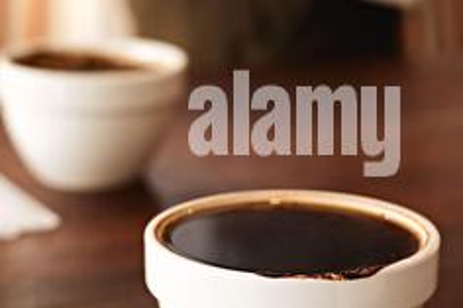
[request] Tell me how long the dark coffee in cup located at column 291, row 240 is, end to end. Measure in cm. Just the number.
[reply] 8.9
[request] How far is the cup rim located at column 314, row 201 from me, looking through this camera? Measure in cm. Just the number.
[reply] 68.7
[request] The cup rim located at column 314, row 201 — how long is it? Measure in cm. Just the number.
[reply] 10.1
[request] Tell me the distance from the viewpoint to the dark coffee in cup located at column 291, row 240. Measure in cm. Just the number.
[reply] 65.4
